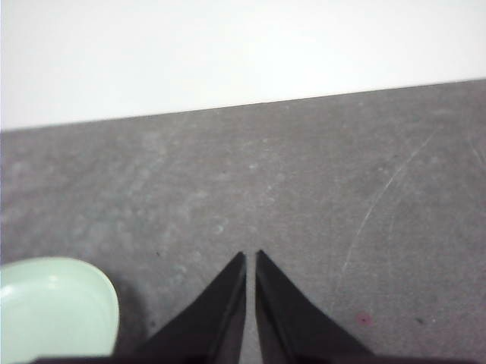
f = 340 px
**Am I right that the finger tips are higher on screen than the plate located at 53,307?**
yes

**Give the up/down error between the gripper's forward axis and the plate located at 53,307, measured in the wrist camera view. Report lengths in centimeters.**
down 13.6

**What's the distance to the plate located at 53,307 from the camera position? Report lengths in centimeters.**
29.5

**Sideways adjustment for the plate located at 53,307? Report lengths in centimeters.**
left 16.8

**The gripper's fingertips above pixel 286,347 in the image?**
yes

